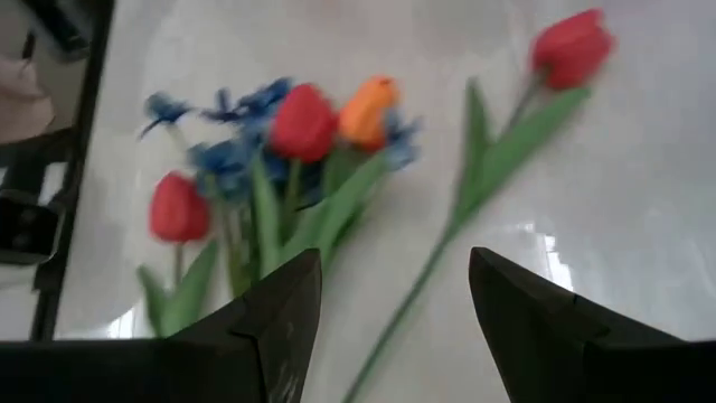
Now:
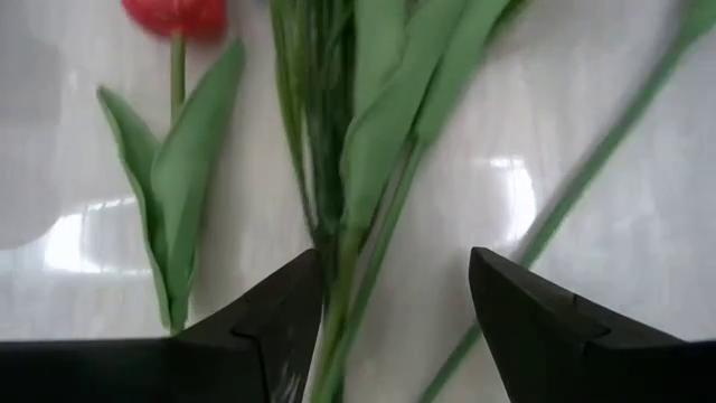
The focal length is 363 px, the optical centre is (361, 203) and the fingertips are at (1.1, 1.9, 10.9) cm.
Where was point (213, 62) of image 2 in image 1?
[201, 248]
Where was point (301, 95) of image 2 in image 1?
[242, 270]
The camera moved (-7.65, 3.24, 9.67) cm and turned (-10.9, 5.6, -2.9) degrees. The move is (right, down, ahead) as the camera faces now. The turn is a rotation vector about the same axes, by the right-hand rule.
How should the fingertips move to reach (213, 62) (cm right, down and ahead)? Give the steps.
Match in image 1: (201, 248)
Lens distortion: small
Corrected for the turn = (201, 248) rotated by (10.9, -5.6, 2.9) degrees = (157, 170)
Shift in y = 170 - 62 = 108 px
Pixels from centre = 170 - 203 = -33 px
Depth = (focal length * move down - pixels from centre * move ahead) / shift = (363 * 3.24 - (-33) * 9.67) / 108 = (1176.12 - (-319.11)) / 108 = 1495.23 / 108 = 13.8 cm
Right of the camera = (x - centre x) * depth / focal length = (213 - 361) * 13.8 / 363 = -5.6 cm
Down from the camera = (y - centre y) * depth / focal length = (62 - 203) * 13.8 / 363 = -5.4 cm
From the fingertips = (right, down, depth) - fingertips = (-5.6, -5.4, 13.8) - (1.1, 1.9, 10.9) = (-6.7, -7.3, 2.9) cm
Is that point where the fingertips would close? no
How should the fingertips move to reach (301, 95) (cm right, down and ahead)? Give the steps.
Match in image 1: (242, 270)
Lens distortion: small
Corrected for the turn = (242, 270) rotated by (10.9, -5.6, 2.9) degrees = (202, 194)
Shift in x = 202 - 301 = -99 px
Pixels from centre = 202 - 361 = -159 px
Depth = (focal length * move right - pixels from centre * move ahead) / shift = (363 * (-7.65) - (-159) * 9.67) / (-99) = (-2776.95 - (-1537.53)) / (-99) = -1239.42 / (-99) = 12.5 cm
Right of the camera = (x - centre x) * depth / focal length = (301 - 361) * 12.5 / 363 = -2.1 cm
Down from the camera = (y - centre y) * depth / focal length = (95 - 203) * 12.5 / 363 = -3.7 cm
From the fingertips = (right, down, depth) - fingertips = (-2.1, -3.7, 12.5) - (1.1, 1.9, 10.9) = (-3.2, -5.6, 1.6) cm
Is that point where the fingertips would close? no
